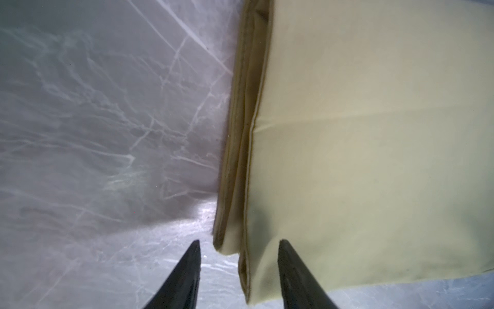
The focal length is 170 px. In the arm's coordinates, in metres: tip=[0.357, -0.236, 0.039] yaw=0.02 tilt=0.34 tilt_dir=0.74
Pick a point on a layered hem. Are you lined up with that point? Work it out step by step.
Layered hem: at (240, 187)
Spot straight below the gripper: (231, 228)
Error right in the picture ≈ 0.006 m
Error up in the picture ≈ 0.025 m
Picture right, in the arm's axes = (cos(yaw), sin(yaw)) = (cos(0.02), sin(0.02)) = (1.000, 0.020)
Picture up, in the arm's axes = (-sin(yaw), cos(yaw)) = (-0.020, 1.000)
Move = error right × picture right + error up × picture up = 0.006 × (1.000, 0.020) + 0.025 × (-0.020, 1.000) = (0.005, 0.025) m
Target = tip + move = (0.357, -0.236) + (0.005, 0.025) = (0.362, -0.211) m
Length of the move = √(0.005² + 0.025²) = 0.025 m
Lined up (within 0.02 m)? 0.025 ≥ 0.02, so no
